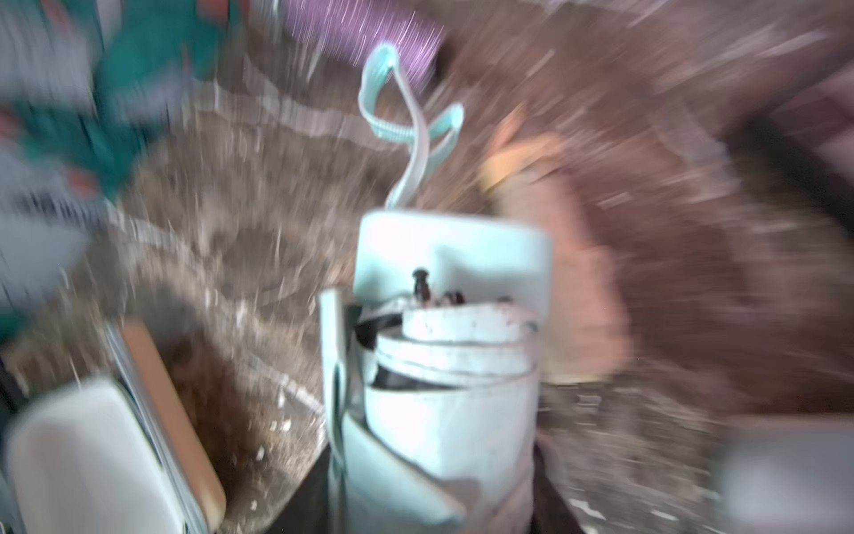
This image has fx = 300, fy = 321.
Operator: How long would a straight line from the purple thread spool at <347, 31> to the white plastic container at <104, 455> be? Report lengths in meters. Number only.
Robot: 0.417
